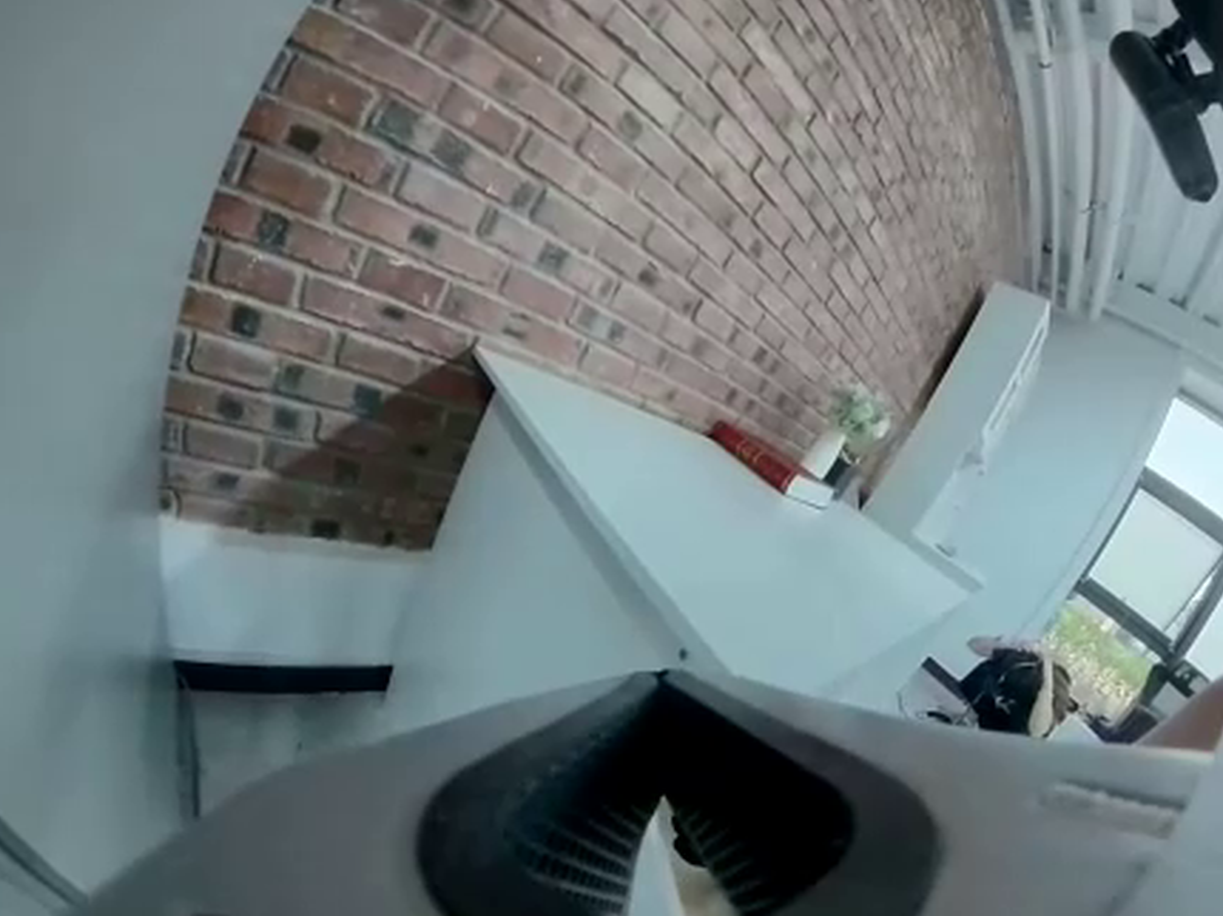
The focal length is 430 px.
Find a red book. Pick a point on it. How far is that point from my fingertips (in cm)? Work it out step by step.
Where the fingertips would meet: pixel (676, 660), depth ≈ 11.0 cm
Red book: pixel (777, 467), depth ≈ 84.4 cm
Forward = object depth - fingertip depth = 84.4 - 11.0 = 73.4 cm
Right of the fingertips ≈ 25.6 cm
Down from the fingertips ≈ -4.5 cm
Total distance = √(forward² + right² + down²) = √(73.4² + 25.6² + (-4.5)²) = 77.9 cm
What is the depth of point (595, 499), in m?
0.328
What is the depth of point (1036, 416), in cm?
216.2
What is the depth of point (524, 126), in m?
0.479
